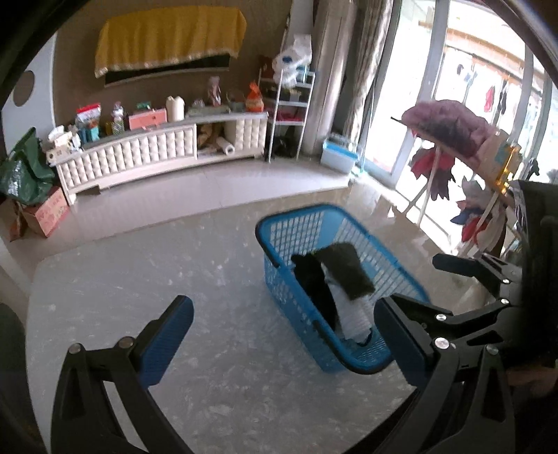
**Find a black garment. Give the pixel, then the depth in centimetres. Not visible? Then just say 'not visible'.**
(314, 286), 31.6cm

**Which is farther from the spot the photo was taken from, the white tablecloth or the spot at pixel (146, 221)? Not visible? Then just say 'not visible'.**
not visible

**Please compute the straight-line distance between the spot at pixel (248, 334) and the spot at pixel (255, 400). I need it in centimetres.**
Roughly 10.7cm in a straight line.

